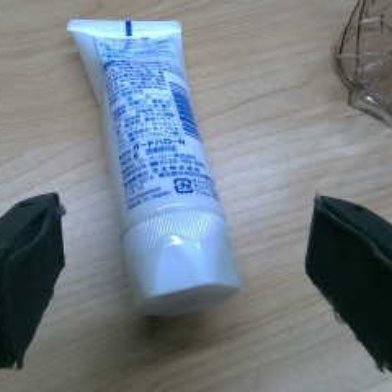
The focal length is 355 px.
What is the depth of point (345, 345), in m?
0.136
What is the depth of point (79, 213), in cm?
15.6
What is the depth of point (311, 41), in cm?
20.8
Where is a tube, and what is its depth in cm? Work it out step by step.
Location: (157, 164)
Edge pixels: (110, 171), (203, 149)
Size in the image = sqrt((203 - 110)**2 + (171 - 149)**2) = 96 px
True size ~ 3.6 cm
Depth = focal length * true size / size in the image = 355 * 3.6 / 96 = 13.3 cm
